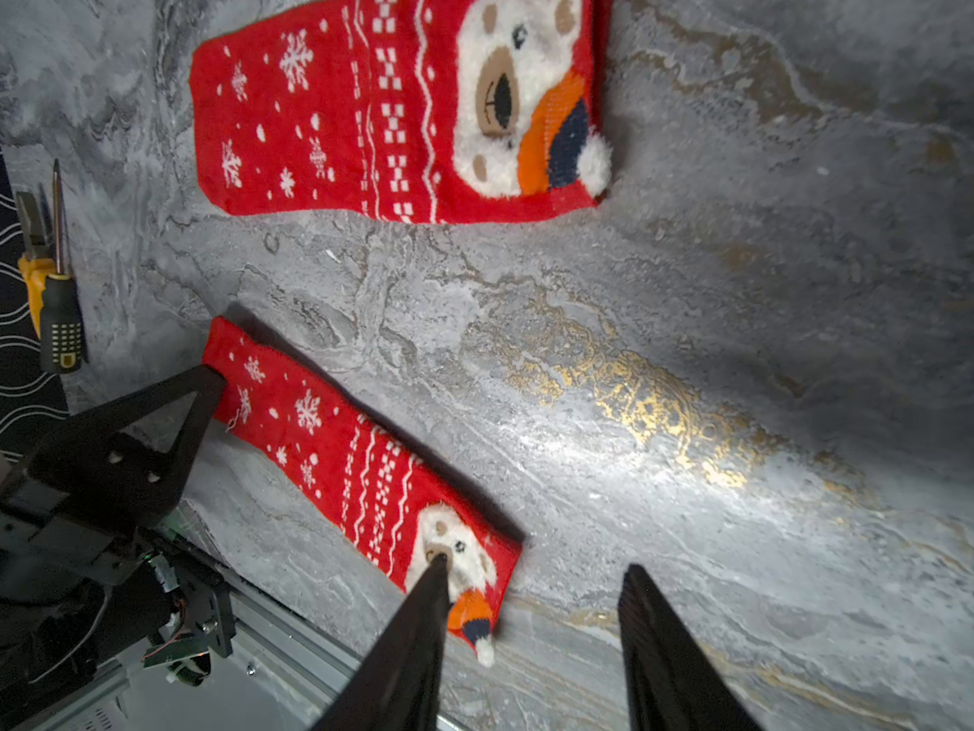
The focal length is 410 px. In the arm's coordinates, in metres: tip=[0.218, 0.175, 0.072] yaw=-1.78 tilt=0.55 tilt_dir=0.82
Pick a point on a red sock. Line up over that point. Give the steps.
Red sock: at (399, 110)
Going straight down, the gripper lands at: (625, 475)
Error right in the picture ≈ -0.091 m
Error up in the picture ≈ 0.126 m
Picture right, in the arm's axes = (cos(yaw), sin(yaw)) = (cos(-1.78), sin(-1.78)) = (-0.208, -0.978)
Picture up, in the arm's axes = (-sin(yaw), cos(yaw)) = (0.978, -0.208)
Move = error right × picture right + error up × picture up = -0.091 × (-0.208, -0.978) + 0.126 × (0.978, -0.208) = (0.142, 0.063) m
Target = tip + move = (0.218, 0.175) + (0.142, 0.063) = (0.360, 0.238) m
Length of the move = √(0.142² + 0.063²) = 0.155 m
Already lined up (within 0.02 m)? 0.155 ≥ 0.02, so no
